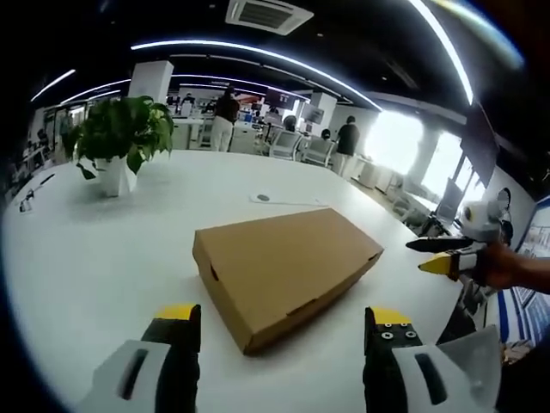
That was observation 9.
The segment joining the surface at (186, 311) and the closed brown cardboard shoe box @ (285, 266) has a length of 0.140 metres.
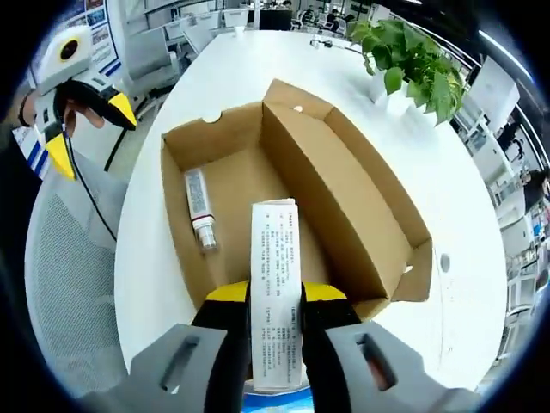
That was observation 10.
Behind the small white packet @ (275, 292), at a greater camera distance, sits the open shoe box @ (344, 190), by 0.099 metres.
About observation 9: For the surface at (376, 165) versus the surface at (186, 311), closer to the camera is the surface at (186, 311).
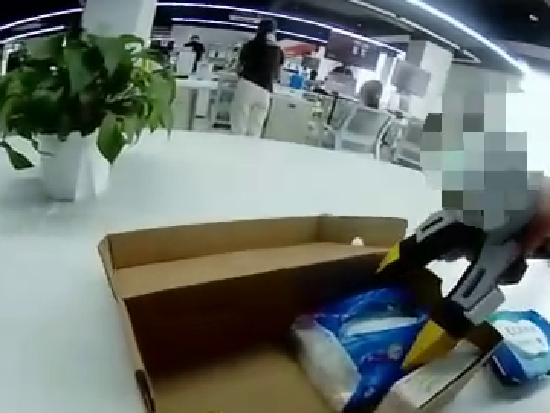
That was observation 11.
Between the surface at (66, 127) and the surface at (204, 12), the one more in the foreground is the surface at (66, 127).
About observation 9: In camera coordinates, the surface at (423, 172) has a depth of 3.225 metres.
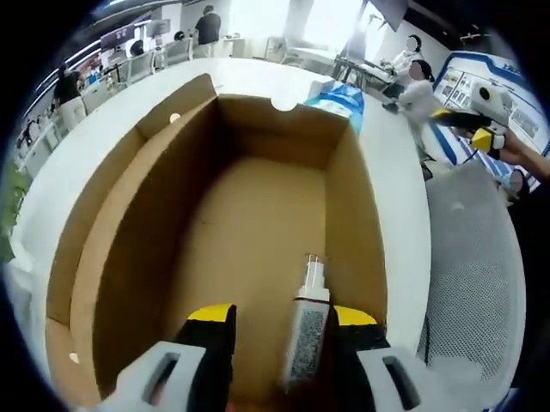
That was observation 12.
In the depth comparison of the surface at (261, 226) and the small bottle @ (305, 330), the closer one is the small bottle @ (305, 330).
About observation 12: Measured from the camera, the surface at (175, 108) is 0.166 metres away.
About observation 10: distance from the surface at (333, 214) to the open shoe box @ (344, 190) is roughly 0.032 metres
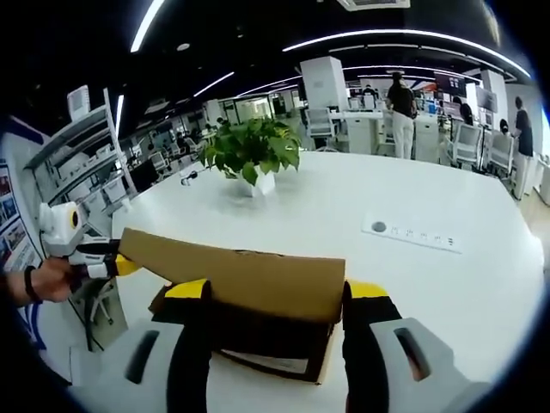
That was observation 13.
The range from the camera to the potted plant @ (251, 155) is 0.568 metres.
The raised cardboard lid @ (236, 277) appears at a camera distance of 0.114 metres.
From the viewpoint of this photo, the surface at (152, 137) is 4.874 metres away.
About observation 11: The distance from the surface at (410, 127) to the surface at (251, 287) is 3.204 metres.
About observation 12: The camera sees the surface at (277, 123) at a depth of 0.181 metres.
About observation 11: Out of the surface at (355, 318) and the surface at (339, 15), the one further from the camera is the surface at (339, 15).
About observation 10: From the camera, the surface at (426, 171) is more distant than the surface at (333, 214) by 0.145 metres.
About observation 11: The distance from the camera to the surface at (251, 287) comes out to 0.255 metres.
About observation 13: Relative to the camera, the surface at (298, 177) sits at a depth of 0.777 metres.
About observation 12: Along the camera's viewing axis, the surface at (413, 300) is 0.177 metres out.
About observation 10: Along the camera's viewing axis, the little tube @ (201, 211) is 0.217 metres out.
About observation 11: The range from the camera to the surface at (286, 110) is 3.007 metres.
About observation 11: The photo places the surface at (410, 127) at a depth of 3.011 metres.
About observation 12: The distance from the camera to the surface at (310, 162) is 0.227 metres.
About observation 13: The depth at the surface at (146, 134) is 4.703 metres.
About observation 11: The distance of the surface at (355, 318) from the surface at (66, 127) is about 0.474 metres.
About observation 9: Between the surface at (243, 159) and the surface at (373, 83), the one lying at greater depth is the surface at (373, 83).
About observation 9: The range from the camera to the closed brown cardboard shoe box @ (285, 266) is 0.214 metres.
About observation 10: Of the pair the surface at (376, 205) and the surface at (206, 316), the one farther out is the surface at (376, 205).
